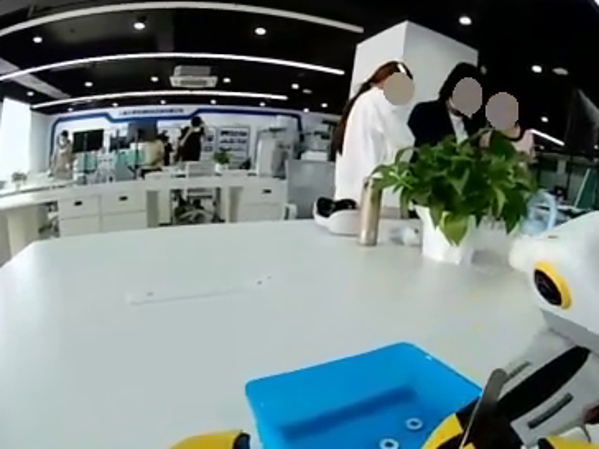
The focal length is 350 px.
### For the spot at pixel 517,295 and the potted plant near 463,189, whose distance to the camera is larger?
The potted plant near 463,189

